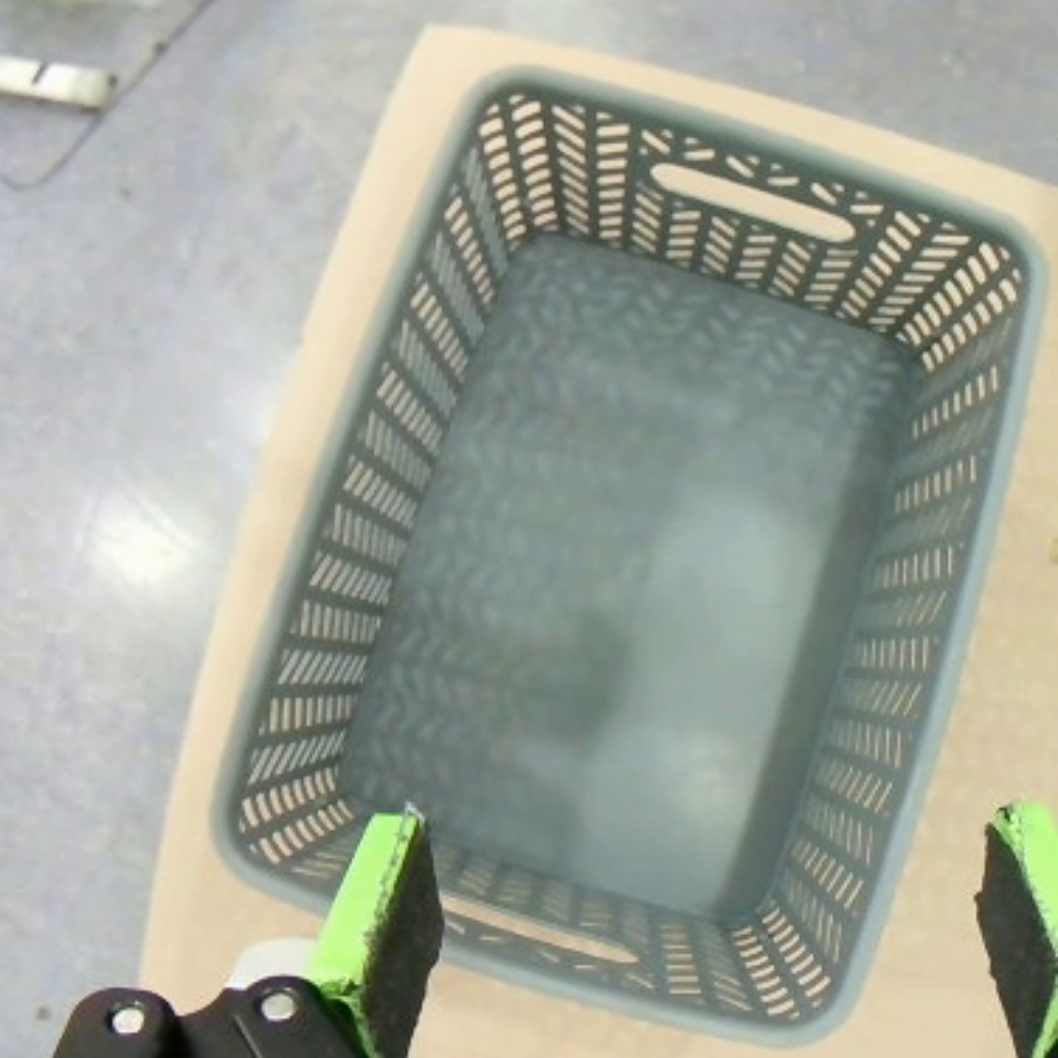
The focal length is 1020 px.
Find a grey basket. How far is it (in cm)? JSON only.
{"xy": [485, 595], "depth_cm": 44.5}
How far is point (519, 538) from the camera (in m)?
0.449
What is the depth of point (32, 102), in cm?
136.9
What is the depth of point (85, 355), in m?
1.315
